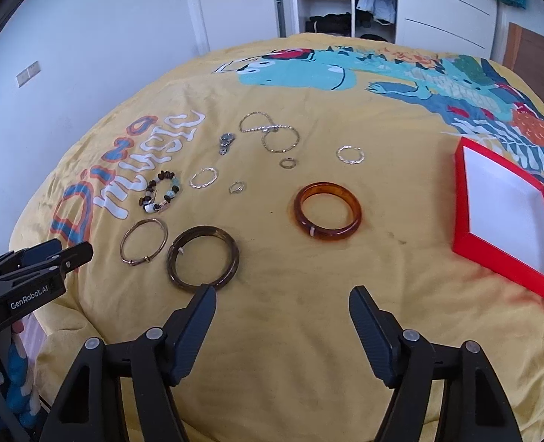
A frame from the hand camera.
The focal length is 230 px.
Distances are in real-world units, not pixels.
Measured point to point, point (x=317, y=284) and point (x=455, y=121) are 45.8 cm apart.
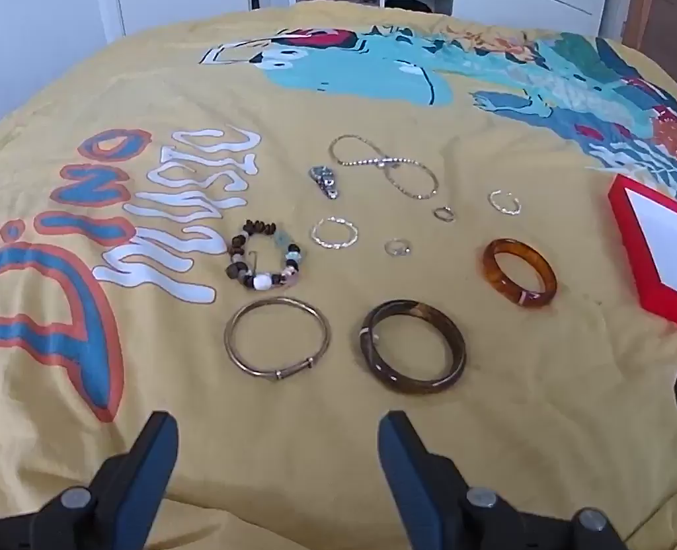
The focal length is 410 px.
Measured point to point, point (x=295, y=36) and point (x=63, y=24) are 159.5 cm apart.
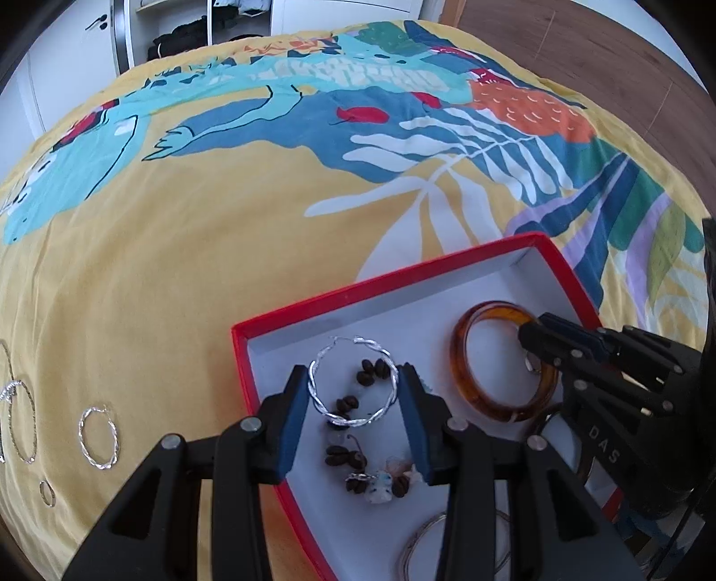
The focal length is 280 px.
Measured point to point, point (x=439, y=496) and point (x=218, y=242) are 19.5 cm apart.
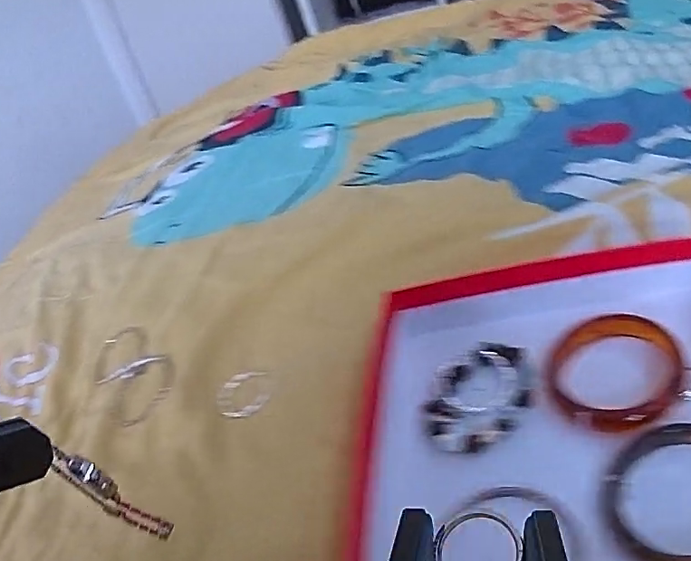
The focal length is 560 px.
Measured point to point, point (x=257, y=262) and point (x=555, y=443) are 32.7 cm apart.
